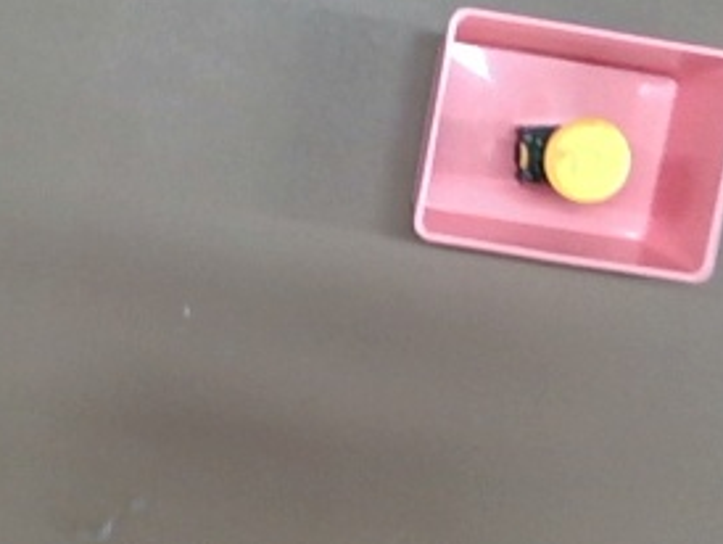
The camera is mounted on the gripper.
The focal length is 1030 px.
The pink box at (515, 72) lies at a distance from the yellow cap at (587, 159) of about eleven centimetres.
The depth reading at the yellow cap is forty-four centimetres.
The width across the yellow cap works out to four centimetres.
